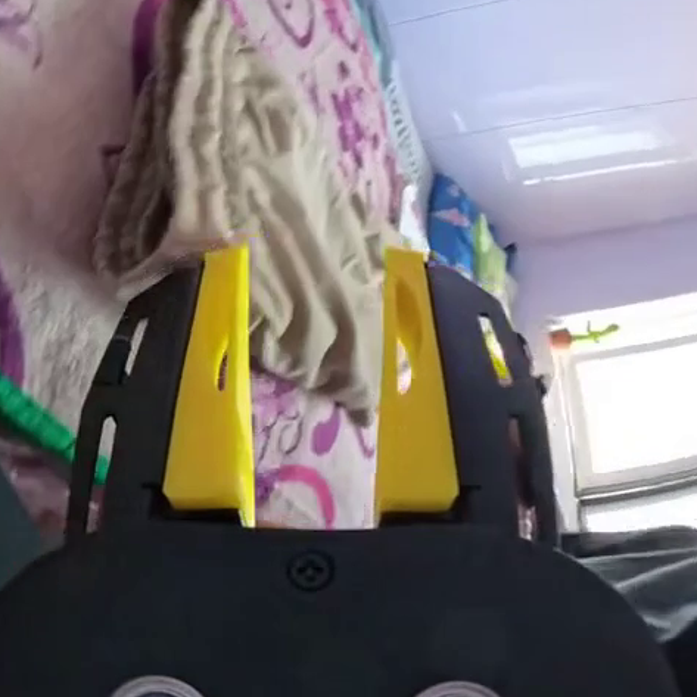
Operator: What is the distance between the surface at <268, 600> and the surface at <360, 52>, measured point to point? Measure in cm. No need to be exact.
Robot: 101 centimetres
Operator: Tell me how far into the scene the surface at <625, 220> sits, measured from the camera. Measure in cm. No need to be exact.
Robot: 199 centimetres
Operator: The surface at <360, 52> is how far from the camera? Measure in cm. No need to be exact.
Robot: 78 centimetres
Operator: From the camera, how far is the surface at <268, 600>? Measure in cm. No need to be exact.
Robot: 5 centimetres
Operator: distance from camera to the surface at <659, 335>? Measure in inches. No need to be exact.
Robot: 70 inches
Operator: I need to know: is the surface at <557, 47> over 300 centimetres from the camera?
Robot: Nope
